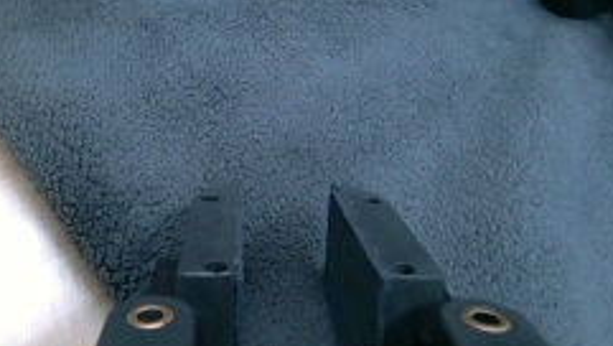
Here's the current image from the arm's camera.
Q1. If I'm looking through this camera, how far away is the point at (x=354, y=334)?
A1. 83 mm

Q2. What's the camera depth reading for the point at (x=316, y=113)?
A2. 128 mm

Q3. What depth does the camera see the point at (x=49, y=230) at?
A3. 96 mm

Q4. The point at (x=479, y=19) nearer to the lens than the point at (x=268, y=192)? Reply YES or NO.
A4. NO

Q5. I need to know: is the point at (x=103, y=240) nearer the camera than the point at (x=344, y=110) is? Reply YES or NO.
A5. YES

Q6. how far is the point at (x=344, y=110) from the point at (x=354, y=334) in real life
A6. 63 mm

